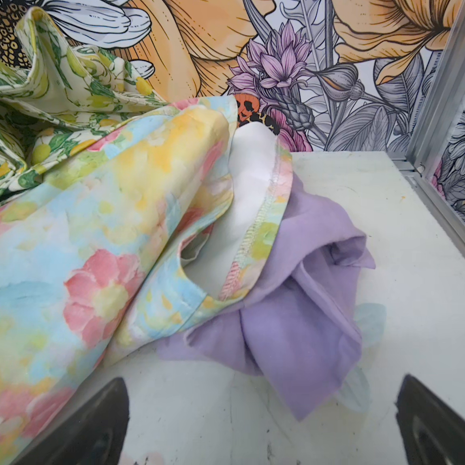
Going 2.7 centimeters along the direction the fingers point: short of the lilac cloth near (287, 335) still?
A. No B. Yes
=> B
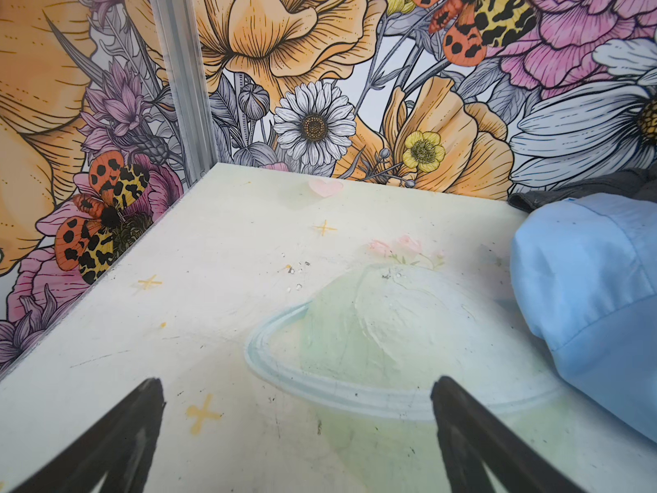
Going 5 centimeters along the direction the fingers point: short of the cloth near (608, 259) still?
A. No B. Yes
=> B
